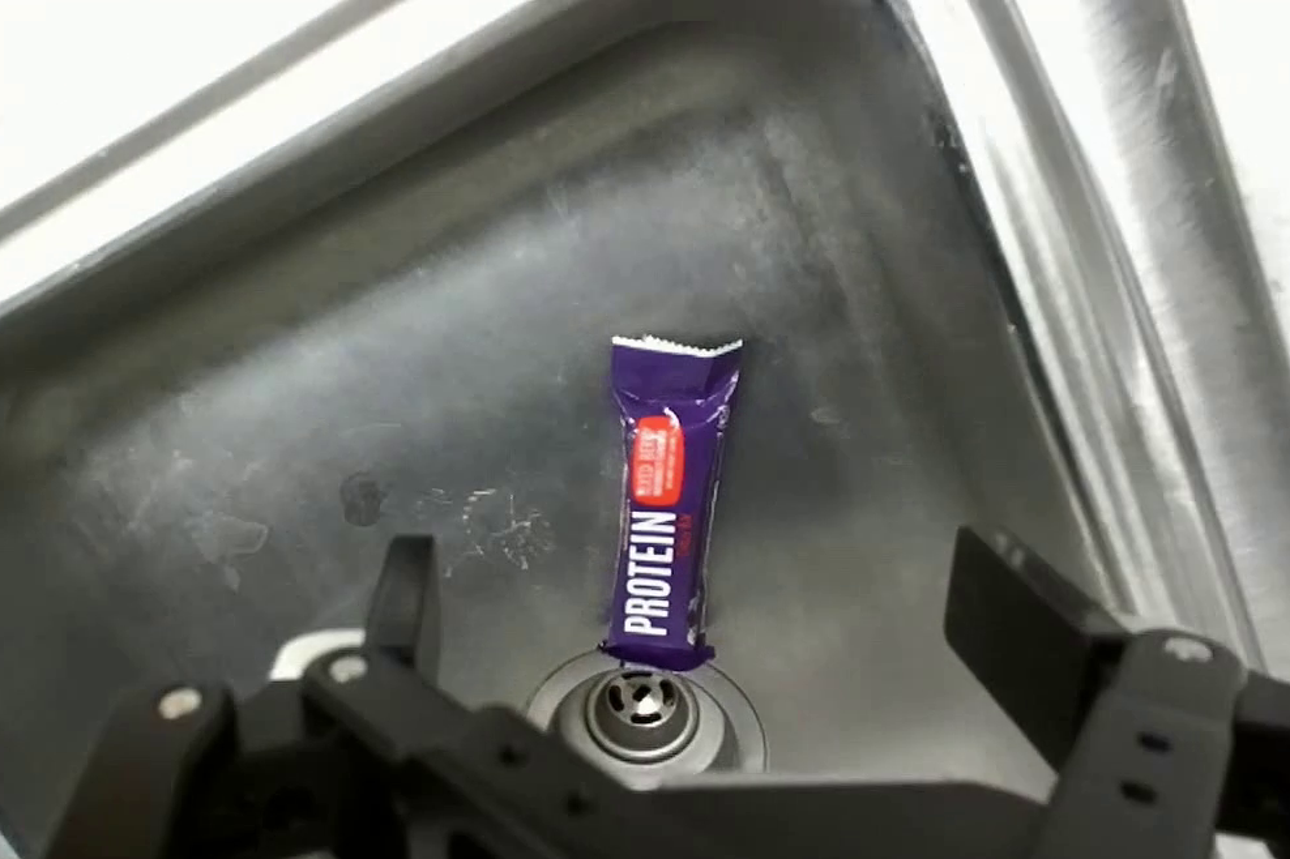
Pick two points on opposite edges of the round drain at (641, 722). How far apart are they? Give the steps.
Actual size ≈ 10.7 cm
Edges: (526, 708), (762, 738)
Apparent size = √((762 - 526)² + (738 - 708)²) = 238 px
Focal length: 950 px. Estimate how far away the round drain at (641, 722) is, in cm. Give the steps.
Distance from the camera = focal length × actual size / apparent size = 950 × 10.7 / 238 = 42.7 cm
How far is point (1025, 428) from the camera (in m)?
0.269
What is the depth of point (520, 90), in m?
0.320
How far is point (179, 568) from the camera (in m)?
0.431
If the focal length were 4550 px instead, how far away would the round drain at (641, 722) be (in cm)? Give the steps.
Distance from the camera = focal length × actual size / apparent size = 4550 × 10.7 / 238 = 204.6 cm
